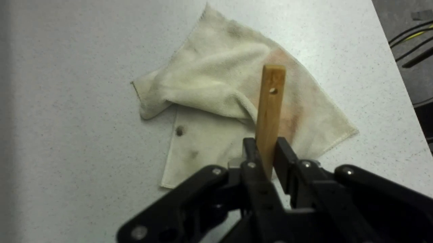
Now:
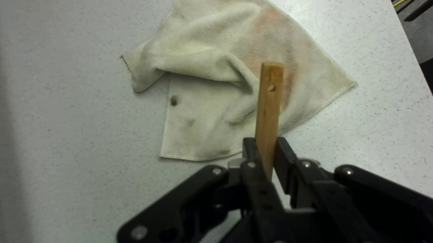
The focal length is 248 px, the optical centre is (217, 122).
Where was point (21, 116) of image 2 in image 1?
[25, 131]
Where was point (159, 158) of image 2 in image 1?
[159, 188]
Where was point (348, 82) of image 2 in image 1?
[350, 129]
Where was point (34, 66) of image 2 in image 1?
[44, 83]
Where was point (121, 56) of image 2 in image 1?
[131, 82]
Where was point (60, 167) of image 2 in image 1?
[57, 187]
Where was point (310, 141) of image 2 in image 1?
hidden
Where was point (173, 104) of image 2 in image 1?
[178, 134]
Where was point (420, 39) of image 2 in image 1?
[415, 80]
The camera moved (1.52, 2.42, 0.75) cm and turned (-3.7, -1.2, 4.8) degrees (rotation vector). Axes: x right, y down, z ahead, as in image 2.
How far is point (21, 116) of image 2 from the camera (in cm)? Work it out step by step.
Match in image 1: (25, 131)
Lens distortion: small
With the camera's turn undone = (25, 131) rotated by (3.7, 1.2, -4.8) degrees = (34, 131)
Shift in y = 131 - 116 = 15 px
Pixels from centre = 131 - 122 = 9 px
Depth = (focal length · move down - pixels from centre · move ahead) / shift = (248 · 2.42 - 9 · 0.75) / 15 = (600.16 - 6.75) / 15 = 593.41 / 15 = 39.6 cm
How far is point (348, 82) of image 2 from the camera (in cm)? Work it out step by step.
Match in image 1: (350, 129)
Lens distortion: small
With the camera's turn undone = (350, 129) rotated by (3.7, 1.2, -4.8) degrees = (356, 101)
Shift in y = 101 - 82 = 19 px
Pixels from centre = 101 - 122 = -21 px
Depth = (focal length · move down - pixels from centre · move ahead) / shift = (248 · 2.42 - (-21) · 0.75) / 19 = (600.16 - (-15.75)) / 19 = 615.91 / 19 = 32.4 cm
